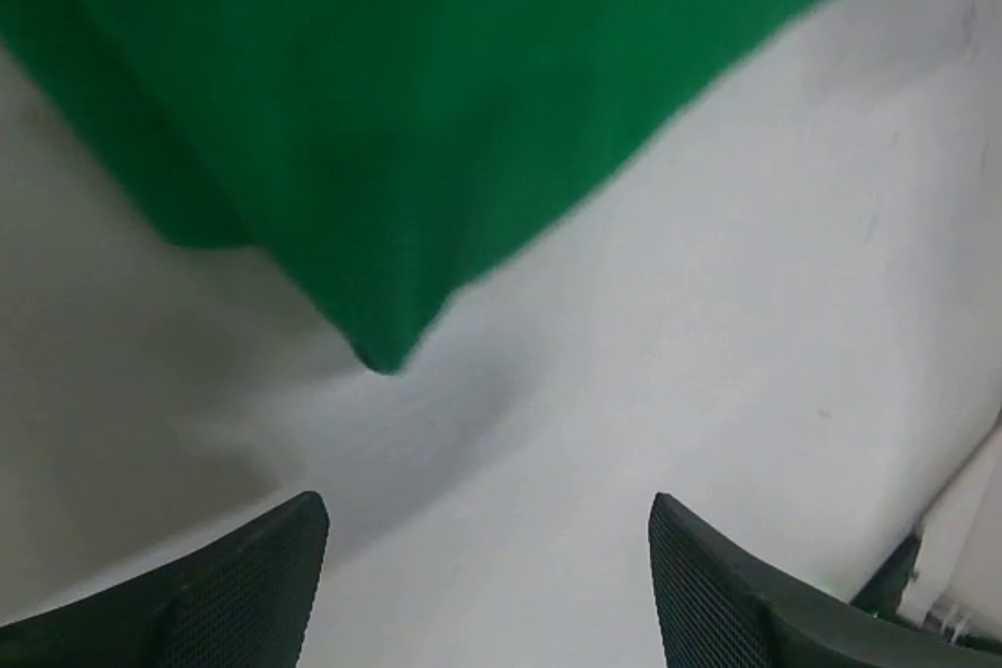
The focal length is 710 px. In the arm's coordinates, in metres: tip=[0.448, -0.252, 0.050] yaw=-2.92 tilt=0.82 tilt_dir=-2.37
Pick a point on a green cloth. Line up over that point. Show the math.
Green cloth: at (385, 134)
Spot straight below the gripper: (392, 445)
Error right in the picture ≈ -0.007 m
Error up in the picture ≈ 0.071 m
Picture right, in the arm's axes = (cos(yaw), sin(yaw)) = (cos(-2.92), sin(-2.92)) = (-0.976, -0.220)
Picture up, in the arm's axes = (-sin(yaw), cos(yaw)) = (0.220, -0.976)
Move = error right * picture right + error up * picture up = -0.007 * (-0.976, -0.220) + 0.071 * (0.220, -0.976) = (0.022, -0.068) m
New position = tip + move = (0.448, -0.252) + (0.022, -0.068) = (0.470, -0.320) m
Length of the move = sqrt(0.022^2 + (-0.068)^2) = 0.071 m
Lined up already (within 0.02 m)? 0.071 >= 0.02, so no
